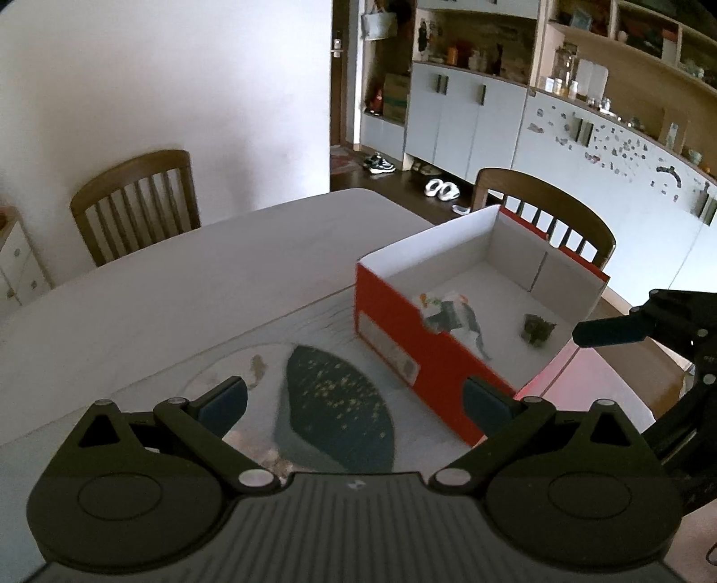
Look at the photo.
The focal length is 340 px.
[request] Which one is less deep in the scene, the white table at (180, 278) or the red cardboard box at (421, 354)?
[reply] red cardboard box
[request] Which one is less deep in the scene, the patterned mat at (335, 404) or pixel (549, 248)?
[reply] patterned mat at (335, 404)
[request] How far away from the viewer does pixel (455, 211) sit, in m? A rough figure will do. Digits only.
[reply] 2.30
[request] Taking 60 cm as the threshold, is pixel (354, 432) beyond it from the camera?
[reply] no
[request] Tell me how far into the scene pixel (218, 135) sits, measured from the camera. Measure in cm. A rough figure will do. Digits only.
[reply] 106
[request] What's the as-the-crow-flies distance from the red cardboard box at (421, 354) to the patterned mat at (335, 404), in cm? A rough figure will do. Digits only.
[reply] 11
